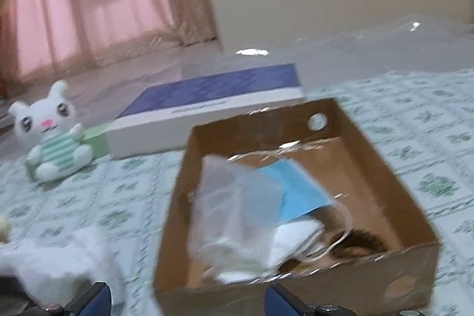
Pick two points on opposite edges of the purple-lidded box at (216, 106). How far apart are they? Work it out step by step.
Real size ≈ 35.5 cm
Opposite edges: (105, 130), (302, 89)
Size in pixels = √((302 - 105)² + (130 - 89)²) = 201 px
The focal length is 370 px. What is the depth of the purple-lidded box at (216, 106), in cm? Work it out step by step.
Depth = focal length × real size / size in pixels = 370 × 35.5 / 201 = 65.3 cm
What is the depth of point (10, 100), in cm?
194.0
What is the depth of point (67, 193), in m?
0.610
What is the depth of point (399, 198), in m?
0.289
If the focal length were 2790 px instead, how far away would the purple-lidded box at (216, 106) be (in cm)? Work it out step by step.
Depth = focal length × real size / size in pixels = 2790 × 35.5 / 201 = 492.8 cm
